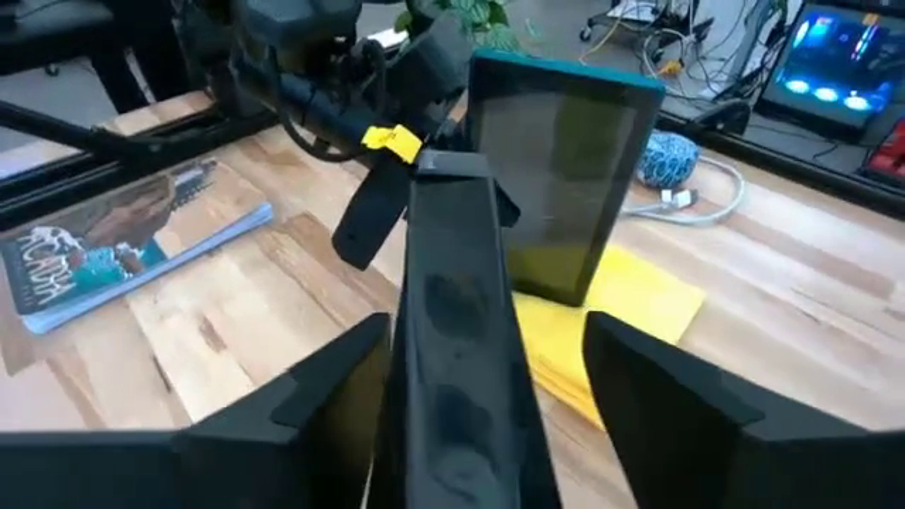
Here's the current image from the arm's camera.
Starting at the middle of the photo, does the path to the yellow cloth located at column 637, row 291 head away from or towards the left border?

away from

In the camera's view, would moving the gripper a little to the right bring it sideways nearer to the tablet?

yes

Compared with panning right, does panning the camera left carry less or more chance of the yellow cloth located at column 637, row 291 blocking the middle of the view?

less

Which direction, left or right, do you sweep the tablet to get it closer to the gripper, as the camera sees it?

left

